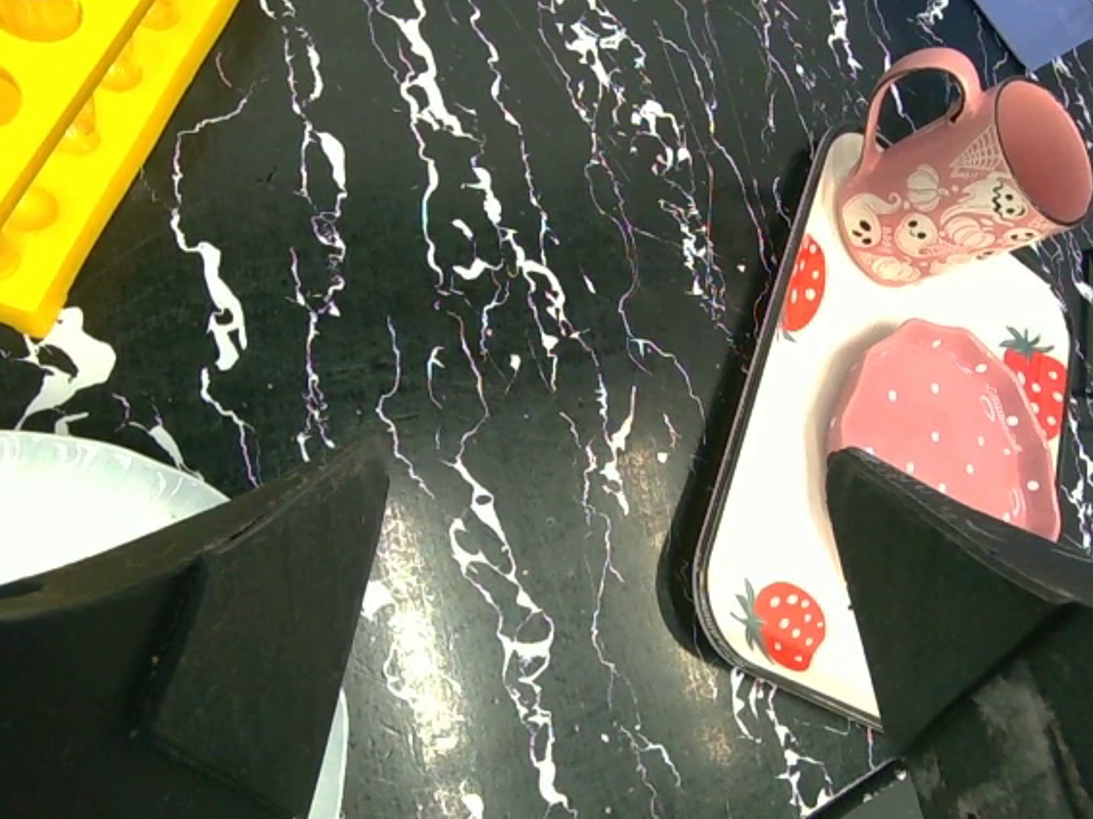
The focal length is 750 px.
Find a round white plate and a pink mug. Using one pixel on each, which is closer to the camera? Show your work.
Round white plate: pixel (79, 500), depth ≈ 23.4 cm
Pink mug: pixel (987, 182), depth ≈ 38.7 cm
Depths: 23.4 < 38.7
Closer to the camera: round white plate
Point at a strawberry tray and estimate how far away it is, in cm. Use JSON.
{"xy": [777, 617], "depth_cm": 39.2}
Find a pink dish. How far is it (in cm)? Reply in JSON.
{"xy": [932, 403], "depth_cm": 47.5}
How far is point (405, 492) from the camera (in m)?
0.319
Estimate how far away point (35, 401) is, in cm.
26.2
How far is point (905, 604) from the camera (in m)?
0.111
